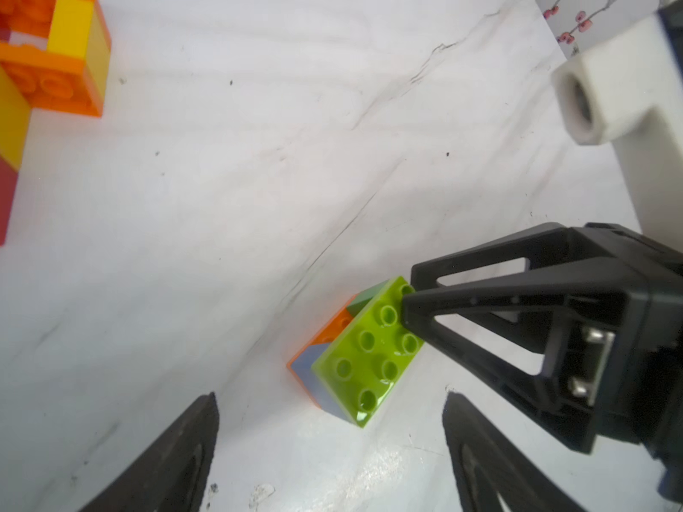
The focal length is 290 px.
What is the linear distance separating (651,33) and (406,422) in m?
0.202

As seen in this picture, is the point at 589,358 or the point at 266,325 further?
the point at 266,325

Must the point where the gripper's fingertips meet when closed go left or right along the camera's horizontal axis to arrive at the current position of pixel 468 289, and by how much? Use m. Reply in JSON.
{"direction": "right", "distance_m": 0.057}

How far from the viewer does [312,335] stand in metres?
0.183

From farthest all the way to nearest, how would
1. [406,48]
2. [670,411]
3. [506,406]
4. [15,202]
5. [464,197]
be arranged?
[406,48], [464,197], [506,406], [15,202], [670,411]

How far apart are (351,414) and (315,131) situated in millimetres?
192

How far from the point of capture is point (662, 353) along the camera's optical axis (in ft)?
0.301

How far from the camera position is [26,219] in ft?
0.461

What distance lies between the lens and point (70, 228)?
0.147m

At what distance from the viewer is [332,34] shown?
269 mm

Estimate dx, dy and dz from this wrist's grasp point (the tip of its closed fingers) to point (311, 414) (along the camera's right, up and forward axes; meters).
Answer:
(-0.015, -0.039, 0.074)

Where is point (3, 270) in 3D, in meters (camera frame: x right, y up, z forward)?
(-0.162, -0.006, 0.132)

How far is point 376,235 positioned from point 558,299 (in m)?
0.133

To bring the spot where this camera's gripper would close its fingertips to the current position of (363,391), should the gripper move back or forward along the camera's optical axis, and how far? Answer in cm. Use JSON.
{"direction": "forward", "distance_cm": 2.7}

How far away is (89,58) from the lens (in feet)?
0.485

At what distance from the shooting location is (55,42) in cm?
14.0

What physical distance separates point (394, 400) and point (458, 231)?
14.7 cm

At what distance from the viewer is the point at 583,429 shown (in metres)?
0.102

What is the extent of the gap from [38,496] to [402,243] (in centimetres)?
23.5

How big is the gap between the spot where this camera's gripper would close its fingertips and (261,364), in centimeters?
8.4

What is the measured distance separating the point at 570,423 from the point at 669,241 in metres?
0.082

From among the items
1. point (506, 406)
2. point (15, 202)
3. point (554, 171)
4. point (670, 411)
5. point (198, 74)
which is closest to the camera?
point (670, 411)

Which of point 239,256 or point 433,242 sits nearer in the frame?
point 239,256

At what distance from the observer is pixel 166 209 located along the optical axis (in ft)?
0.553

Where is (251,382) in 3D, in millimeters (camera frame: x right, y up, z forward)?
(-51, -67, 162)

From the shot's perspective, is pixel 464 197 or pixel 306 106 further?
pixel 464 197

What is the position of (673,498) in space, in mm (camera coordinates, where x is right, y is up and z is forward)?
(105, -71, 96)
